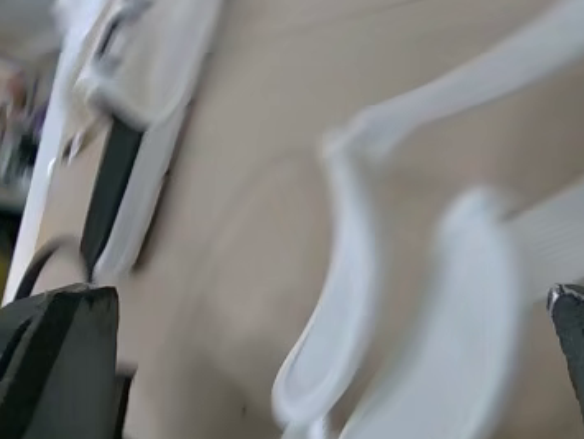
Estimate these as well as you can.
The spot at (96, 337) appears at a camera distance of 86 mm.
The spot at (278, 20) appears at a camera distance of 386 mm.
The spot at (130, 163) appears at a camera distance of 453 mm.
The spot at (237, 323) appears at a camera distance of 332 mm.
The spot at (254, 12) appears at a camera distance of 417 mm.
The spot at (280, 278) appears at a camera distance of 310 mm.
